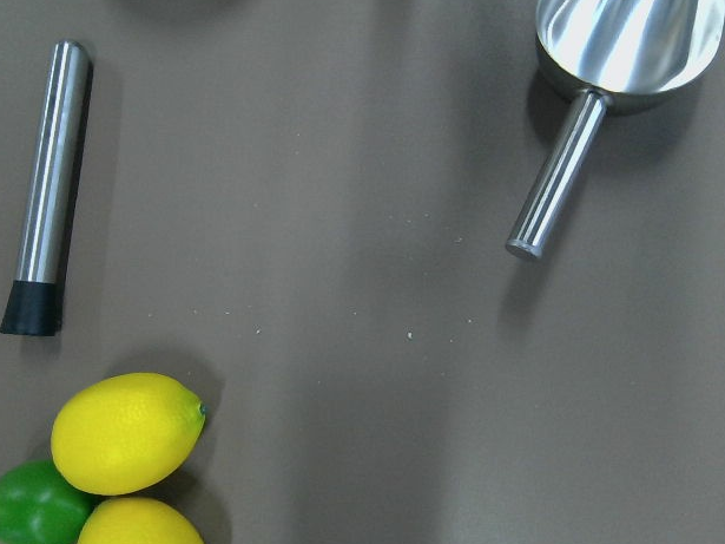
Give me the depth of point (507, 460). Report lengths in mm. 316 mm
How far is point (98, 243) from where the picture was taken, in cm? 37.9 cm
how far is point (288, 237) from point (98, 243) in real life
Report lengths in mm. 137 mm
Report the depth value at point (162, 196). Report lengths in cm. 37.4 cm
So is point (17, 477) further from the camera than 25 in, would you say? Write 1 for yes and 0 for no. 0
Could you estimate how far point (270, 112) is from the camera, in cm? 36.6 cm
